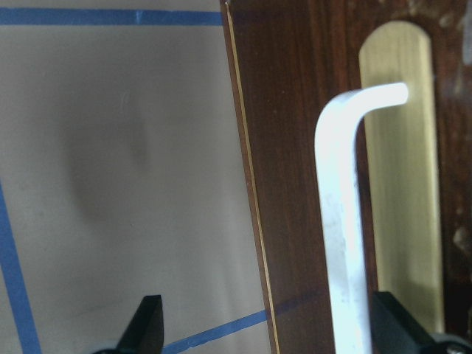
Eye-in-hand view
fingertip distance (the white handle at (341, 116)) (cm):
9.5
